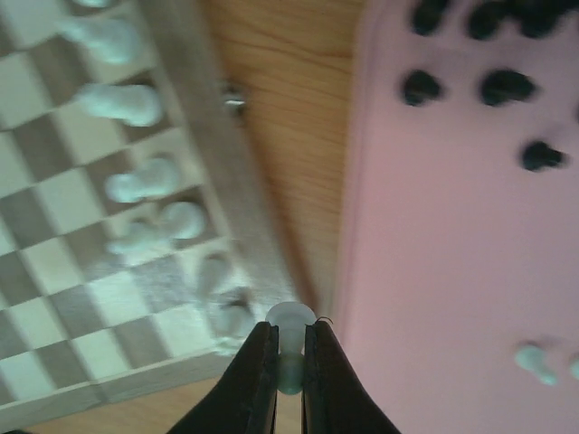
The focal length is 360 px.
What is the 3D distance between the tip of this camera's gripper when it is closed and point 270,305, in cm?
10.6

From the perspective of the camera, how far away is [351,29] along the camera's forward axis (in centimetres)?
18.2

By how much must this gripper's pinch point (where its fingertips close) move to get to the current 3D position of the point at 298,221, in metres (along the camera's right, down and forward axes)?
(0.004, -0.031, 0.116)

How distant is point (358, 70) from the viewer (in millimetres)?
184

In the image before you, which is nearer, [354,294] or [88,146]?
[88,146]

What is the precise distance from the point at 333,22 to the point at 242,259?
0.437 feet

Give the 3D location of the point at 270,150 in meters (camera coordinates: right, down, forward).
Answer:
(-0.011, -0.037, 0.202)

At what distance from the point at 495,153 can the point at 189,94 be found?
0.535ft

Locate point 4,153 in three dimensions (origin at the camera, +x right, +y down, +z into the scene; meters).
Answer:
(-0.154, -0.034, 0.188)

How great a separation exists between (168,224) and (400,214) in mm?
127

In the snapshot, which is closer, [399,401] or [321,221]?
[321,221]

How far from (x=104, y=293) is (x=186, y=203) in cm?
7.8

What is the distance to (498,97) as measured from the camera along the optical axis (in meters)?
0.173

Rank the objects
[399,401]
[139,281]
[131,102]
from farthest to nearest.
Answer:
1. [399,401]
2. [139,281]
3. [131,102]

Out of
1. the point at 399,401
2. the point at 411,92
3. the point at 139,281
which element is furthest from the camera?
the point at 399,401

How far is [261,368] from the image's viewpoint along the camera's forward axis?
0.065m

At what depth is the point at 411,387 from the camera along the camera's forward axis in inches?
9.11

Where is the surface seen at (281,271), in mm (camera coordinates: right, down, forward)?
(-5, 30, 194)

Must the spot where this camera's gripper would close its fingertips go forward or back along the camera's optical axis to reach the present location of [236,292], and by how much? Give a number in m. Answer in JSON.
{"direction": "forward", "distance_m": 0.104}

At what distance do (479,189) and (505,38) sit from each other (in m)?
0.077

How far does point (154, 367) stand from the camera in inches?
8.51

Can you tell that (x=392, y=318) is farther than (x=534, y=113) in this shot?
Yes

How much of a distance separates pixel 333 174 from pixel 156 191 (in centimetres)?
9.5

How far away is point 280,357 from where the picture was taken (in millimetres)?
90

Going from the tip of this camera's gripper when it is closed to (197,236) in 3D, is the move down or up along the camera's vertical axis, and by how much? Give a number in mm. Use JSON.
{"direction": "up", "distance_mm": 23}

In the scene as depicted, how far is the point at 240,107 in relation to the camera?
185 mm

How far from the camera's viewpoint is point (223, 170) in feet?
0.598
